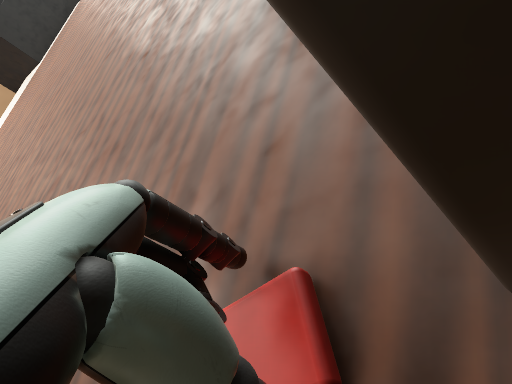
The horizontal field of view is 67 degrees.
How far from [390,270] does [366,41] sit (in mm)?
116

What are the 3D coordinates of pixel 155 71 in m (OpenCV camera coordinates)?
(-0.118, -0.142, 0.453)

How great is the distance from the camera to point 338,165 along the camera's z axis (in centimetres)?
18.4

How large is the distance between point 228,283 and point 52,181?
0.430 m

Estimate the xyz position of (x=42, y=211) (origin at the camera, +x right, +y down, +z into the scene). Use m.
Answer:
(-0.046, 0.004, 0.082)

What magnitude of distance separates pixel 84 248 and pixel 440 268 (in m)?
0.112

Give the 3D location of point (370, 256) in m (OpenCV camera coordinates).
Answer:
(0.045, 0.025, 0.150)

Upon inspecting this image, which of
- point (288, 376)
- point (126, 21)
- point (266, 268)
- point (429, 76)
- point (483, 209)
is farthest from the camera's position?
point (126, 21)

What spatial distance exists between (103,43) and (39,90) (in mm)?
472

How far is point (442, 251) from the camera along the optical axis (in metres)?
0.133

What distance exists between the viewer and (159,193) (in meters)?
0.296

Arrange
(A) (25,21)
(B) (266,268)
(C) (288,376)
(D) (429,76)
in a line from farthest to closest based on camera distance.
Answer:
(A) (25,21) > (B) (266,268) > (C) (288,376) > (D) (429,76)

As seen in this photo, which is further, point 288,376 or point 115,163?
point 115,163

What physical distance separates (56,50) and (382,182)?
148.3cm

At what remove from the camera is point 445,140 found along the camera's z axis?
0.053 metres

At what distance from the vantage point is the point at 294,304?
14.8cm

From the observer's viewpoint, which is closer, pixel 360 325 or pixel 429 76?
pixel 429 76

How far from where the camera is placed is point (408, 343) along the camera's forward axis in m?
0.126

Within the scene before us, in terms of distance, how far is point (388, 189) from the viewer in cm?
15.9

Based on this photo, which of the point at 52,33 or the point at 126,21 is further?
the point at 52,33

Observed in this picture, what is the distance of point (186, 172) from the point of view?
0.283m

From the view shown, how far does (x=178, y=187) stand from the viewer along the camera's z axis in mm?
280

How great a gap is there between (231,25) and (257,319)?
11.53 inches
